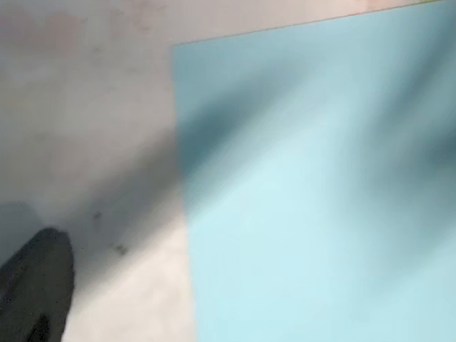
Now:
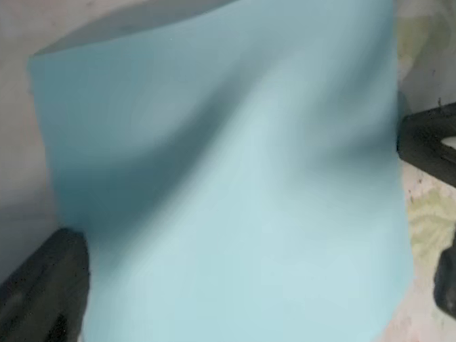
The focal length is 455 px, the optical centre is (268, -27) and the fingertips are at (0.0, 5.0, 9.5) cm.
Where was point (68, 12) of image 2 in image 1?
[76, 58]
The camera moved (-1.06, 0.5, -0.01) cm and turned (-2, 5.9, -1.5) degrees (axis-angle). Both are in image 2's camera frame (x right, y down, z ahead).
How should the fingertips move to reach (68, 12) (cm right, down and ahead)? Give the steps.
Same point in image 1: (76, 58)
Lens distortion: small
Corrected for the turn = (76, 58) rotated by (2, -5.9, 1.5) degrees = (17, 40)
Shift in x = 17 - 68 = -51 px
Pixels from centre = 17 - 268 = -251 px
Depth = (focal length × move right - pixels from centre × move ahead) / shift = (455 × (-1.06) - (-251) × (-0.01)) / (-51) = (-482.3 - 2.51) / (-51) = -484.81 / (-51) = 9.5 cm
Right of the camera = (x - centre x) × depth / focal length = (68 - 268) × 9.5 / 455 = -4.2 cm
Down from the camera = (y - centre y) × depth / focal length = (12 - (-27)) × 9.5 / 455 = 0.8 cm
From the fingertips = (right, down, depth) - fingertips = (-4.2, 0.8, 9.5) - (0.0, 5.0, 9.5) = (-4.2, -4.2, 0.0) cm
Between the fingers? no
